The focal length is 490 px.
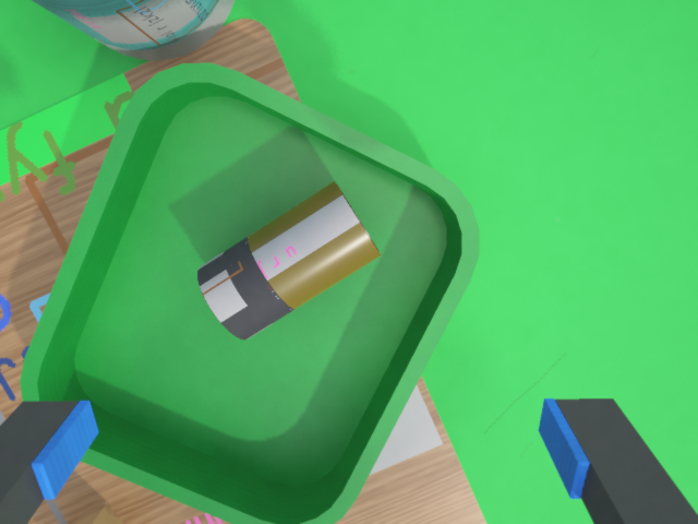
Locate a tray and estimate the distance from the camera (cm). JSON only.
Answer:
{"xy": [284, 384], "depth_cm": 20.9}

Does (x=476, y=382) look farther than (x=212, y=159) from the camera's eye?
Yes

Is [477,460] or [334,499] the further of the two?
[477,460]

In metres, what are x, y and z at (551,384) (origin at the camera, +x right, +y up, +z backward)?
(0.090, -0.055, -0.216)

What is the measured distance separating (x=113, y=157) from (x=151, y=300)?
0.062m

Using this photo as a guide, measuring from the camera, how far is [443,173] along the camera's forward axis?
0.201m

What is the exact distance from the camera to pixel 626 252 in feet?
0.681

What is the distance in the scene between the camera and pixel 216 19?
0.596 feet

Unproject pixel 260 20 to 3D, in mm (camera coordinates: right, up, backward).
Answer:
(-35, 95, -191)

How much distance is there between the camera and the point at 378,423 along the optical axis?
0.185 metres

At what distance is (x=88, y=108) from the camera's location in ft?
0.635

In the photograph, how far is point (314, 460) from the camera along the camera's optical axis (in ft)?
0.705

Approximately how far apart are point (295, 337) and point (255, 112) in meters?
0.093

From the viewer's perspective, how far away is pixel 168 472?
0.630ft

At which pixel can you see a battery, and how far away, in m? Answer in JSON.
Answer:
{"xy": [286, 263], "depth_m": 0.168}

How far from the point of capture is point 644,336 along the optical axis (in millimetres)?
213

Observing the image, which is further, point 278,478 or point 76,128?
point 278,478

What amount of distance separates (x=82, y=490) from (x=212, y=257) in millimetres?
124

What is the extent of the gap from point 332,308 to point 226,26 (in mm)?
120
